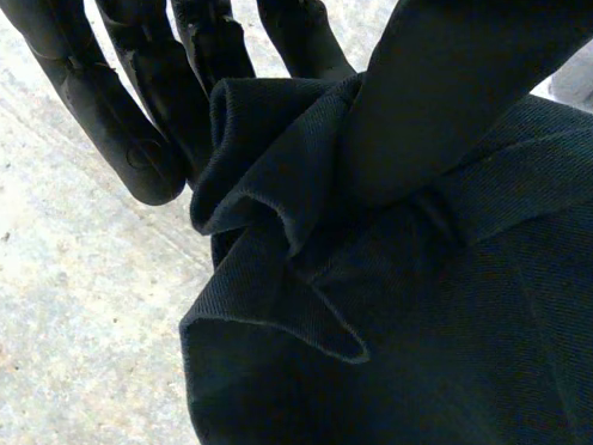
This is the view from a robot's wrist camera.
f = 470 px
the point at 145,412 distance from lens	601 mm
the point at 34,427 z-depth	561 mm
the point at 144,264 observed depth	613 mm
